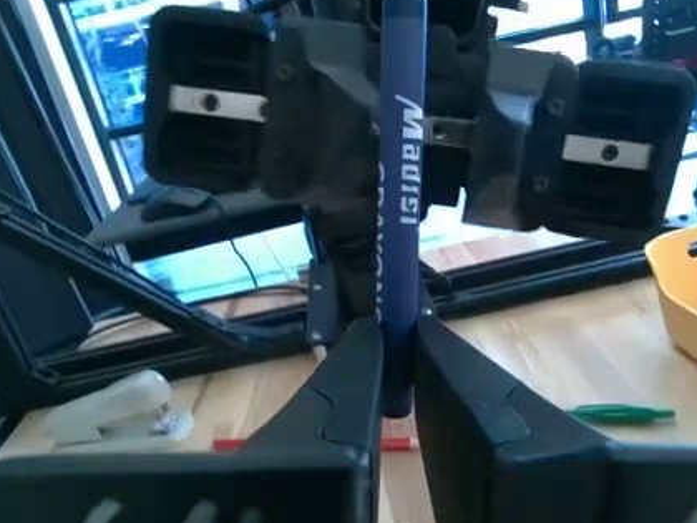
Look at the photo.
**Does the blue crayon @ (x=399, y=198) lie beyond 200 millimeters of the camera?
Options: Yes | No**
No

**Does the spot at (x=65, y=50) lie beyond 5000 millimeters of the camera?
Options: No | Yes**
No

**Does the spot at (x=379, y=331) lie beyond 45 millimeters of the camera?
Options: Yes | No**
Yes

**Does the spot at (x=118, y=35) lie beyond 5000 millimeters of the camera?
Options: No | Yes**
No

